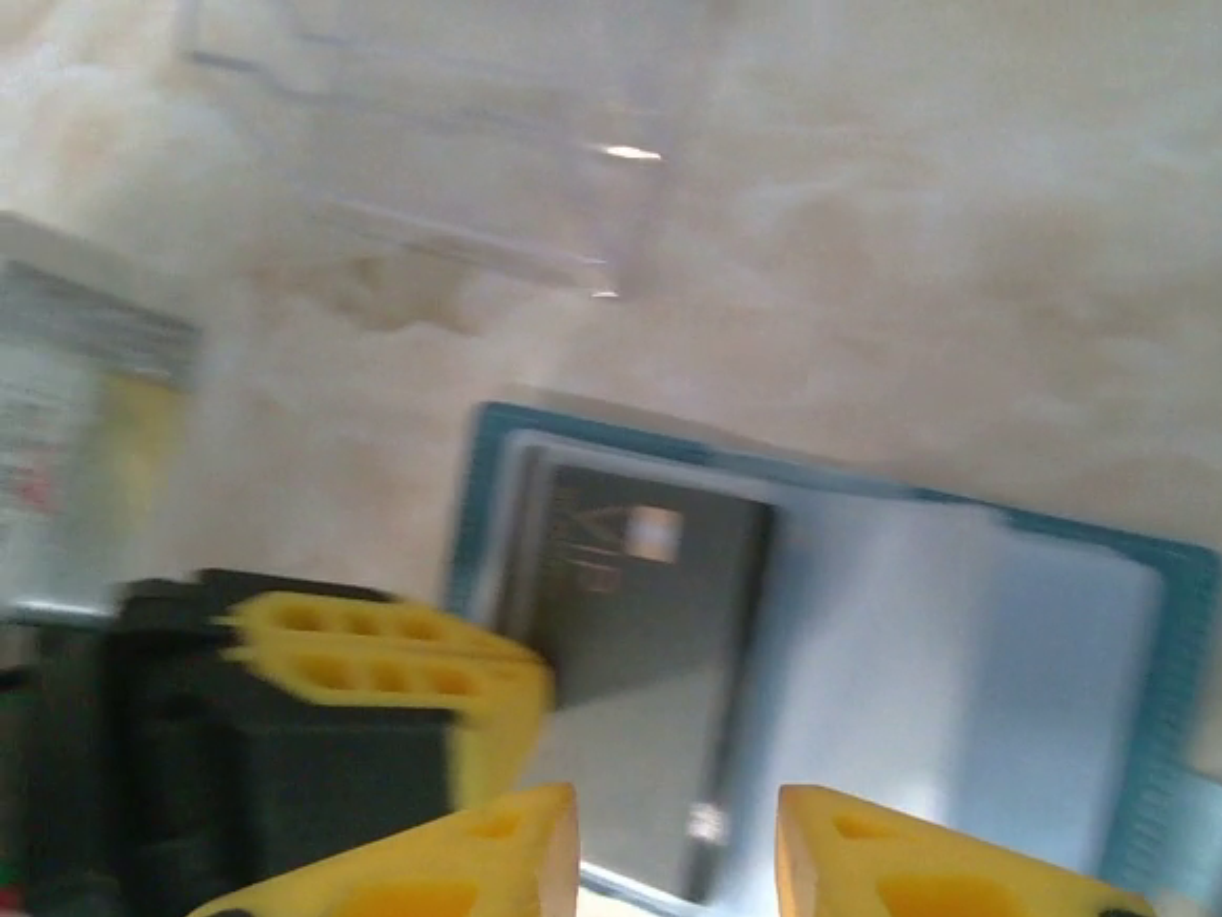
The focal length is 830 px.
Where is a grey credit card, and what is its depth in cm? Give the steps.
Position in the image: (634, 583)
Endpoints: (592, 861), (649, 480)
Apparent span = sqrt((649 - 592)^2 + (861 - 480)^2) = 385 px
True span ≈ 8.3 cm
Depth = focal length * true span / apparent span = 830 * 8.3 / 385 = 17.9 cm
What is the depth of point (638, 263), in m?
0.20
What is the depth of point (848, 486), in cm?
17.5
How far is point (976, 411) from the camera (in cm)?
16.8
